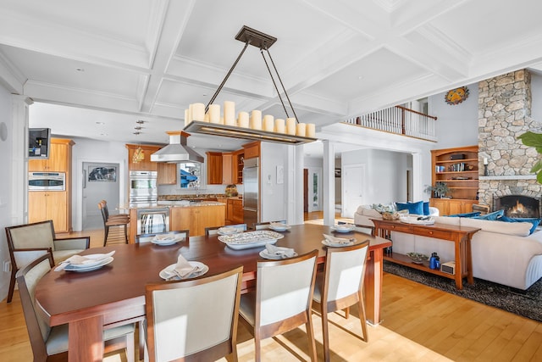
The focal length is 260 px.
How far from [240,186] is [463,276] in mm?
6466

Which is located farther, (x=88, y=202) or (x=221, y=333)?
(x=88, y=202)

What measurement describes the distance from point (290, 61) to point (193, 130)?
4.69 ft

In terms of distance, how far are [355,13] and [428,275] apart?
3334mm

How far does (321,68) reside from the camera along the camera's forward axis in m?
2.64

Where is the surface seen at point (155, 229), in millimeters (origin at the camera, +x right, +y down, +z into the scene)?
(-2195, 917, 4844)

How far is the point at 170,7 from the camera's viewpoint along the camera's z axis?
5.64 ft

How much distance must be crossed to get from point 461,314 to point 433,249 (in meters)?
1.27

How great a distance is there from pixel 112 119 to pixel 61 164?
246 centimetres

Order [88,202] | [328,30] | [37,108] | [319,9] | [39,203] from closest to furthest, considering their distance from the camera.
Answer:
[319,9] → [328,30] → [37,108] → [39,203] → [88,202]

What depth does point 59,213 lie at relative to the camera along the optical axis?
6.07m

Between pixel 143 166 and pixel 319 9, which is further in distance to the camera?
pixel 143 166

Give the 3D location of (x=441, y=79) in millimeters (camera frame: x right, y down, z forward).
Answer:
(2015, -1200, 3012)

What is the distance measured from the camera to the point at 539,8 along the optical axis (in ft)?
6.63

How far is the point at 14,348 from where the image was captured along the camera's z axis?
1.98 meters

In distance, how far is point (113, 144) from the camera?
705cm

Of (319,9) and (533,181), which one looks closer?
(319,9)

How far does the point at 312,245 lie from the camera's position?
2.14 meters

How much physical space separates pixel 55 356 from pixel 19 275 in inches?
18.0

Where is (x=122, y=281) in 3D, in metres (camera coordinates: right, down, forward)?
(-0.82, 0.55, 1.40)

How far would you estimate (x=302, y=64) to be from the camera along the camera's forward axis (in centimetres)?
286

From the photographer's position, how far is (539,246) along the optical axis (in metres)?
2.72

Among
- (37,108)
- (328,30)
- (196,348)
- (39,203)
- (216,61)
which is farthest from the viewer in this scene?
(39,203)
